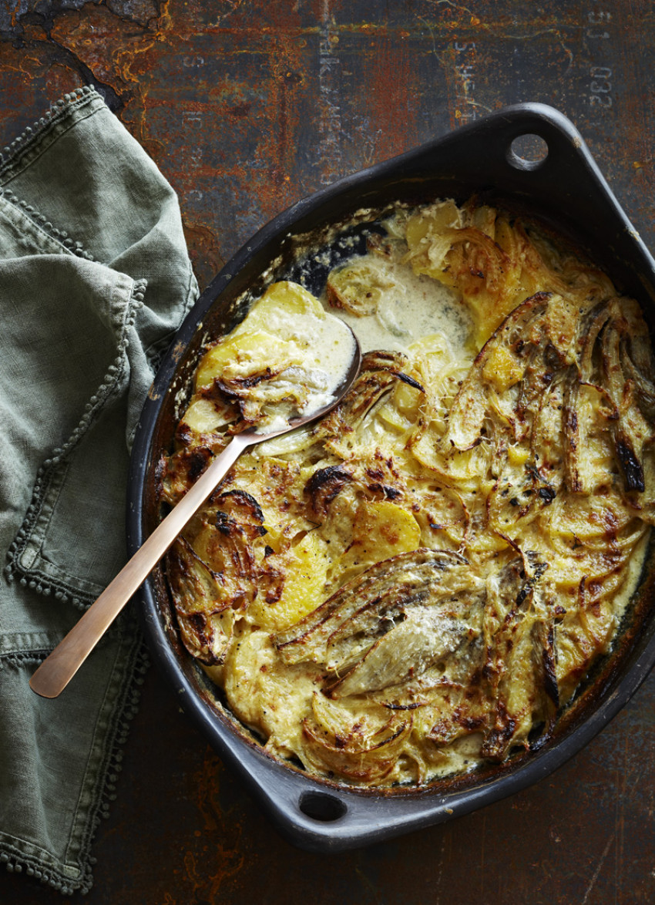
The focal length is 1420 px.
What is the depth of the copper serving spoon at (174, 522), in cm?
62.2
